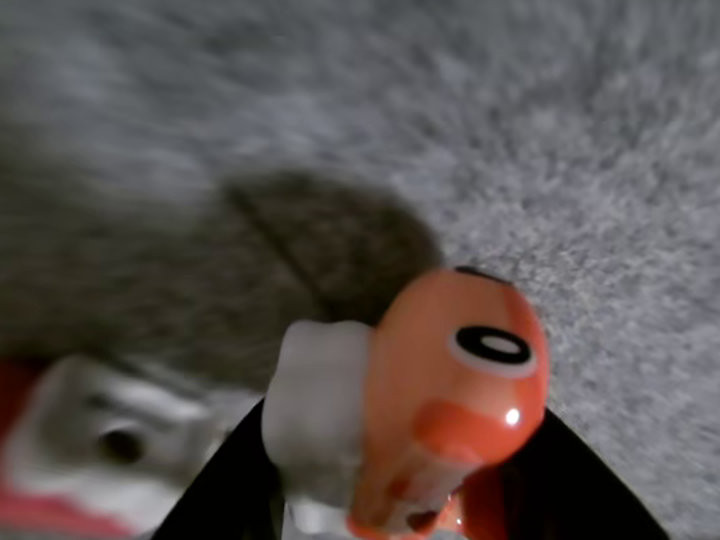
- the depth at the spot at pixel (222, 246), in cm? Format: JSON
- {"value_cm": 9.5}
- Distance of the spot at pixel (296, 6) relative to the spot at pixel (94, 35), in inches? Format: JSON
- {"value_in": 1.8}
